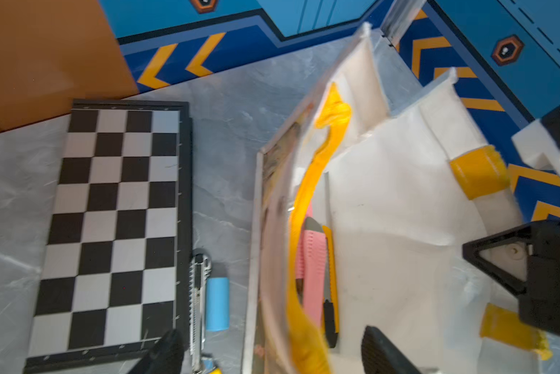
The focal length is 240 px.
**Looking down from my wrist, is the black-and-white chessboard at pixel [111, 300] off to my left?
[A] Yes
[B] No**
[A] Yes

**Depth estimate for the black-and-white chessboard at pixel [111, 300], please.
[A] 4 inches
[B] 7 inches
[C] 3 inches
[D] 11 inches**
[D] 11 inches

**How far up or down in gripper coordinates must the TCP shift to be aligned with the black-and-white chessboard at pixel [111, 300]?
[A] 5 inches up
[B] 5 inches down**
[B] 5 inches down

